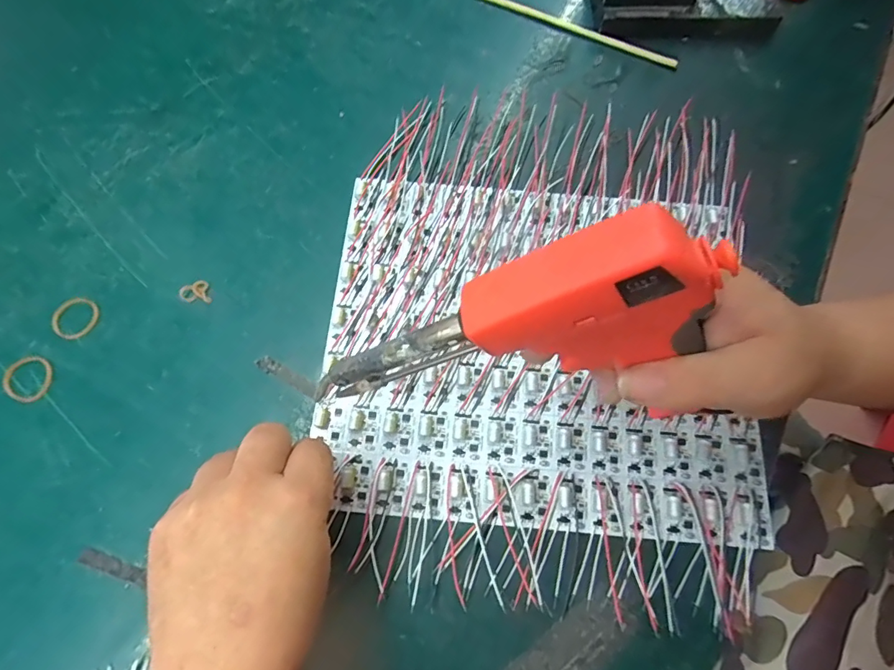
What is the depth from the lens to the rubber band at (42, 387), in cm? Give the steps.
Opposite edges: (2, 379), (53, 379)
True size across the line of sight ≈ 3.4 cm
Size in pixels = 53 - 2 = 51 px
Focal length ≈ 460 px
Depth = focal length * true size / size in pixels = 460 * 3.4 / 51 = 30.7 cm
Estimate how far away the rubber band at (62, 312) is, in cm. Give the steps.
Opposite edges: (51, 318), (99, 318)
True size across the line of sight ≈ 3.4 cm
Size in pixels = 99 - 51 = 48 px
Depth = focal length * true size / size in pixels = 460 * 3.4 / 48 = 32.6 cm
